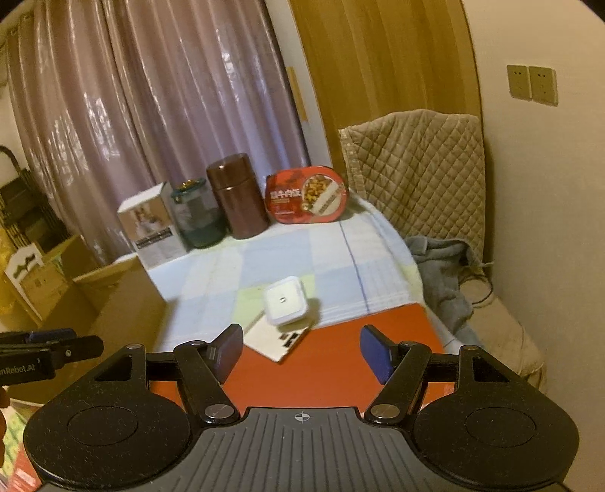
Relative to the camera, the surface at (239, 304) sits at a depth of 0.492 m.
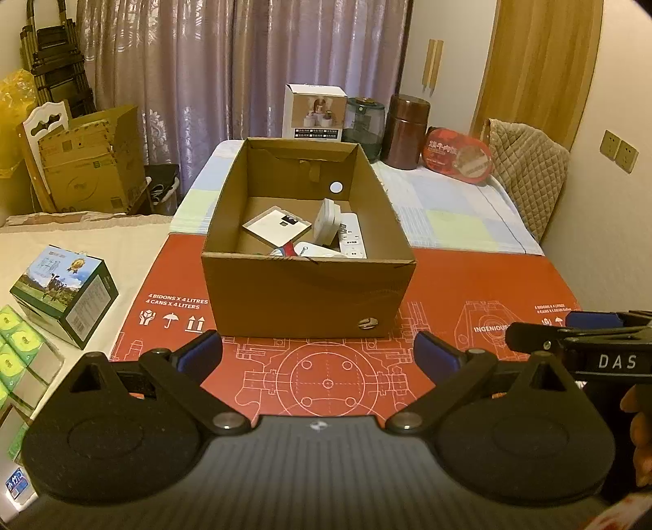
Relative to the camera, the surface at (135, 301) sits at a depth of 0.369 m.
